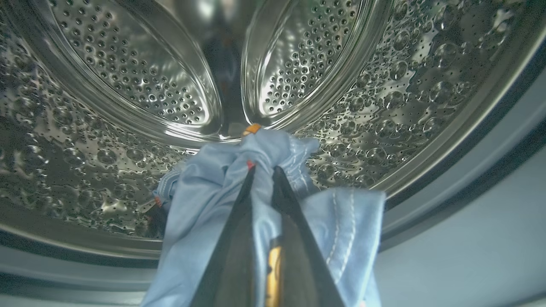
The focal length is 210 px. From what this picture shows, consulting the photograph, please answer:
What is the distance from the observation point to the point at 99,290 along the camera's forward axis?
0.15 metres

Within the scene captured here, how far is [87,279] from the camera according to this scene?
0.15 meters

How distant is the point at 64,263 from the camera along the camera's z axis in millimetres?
142
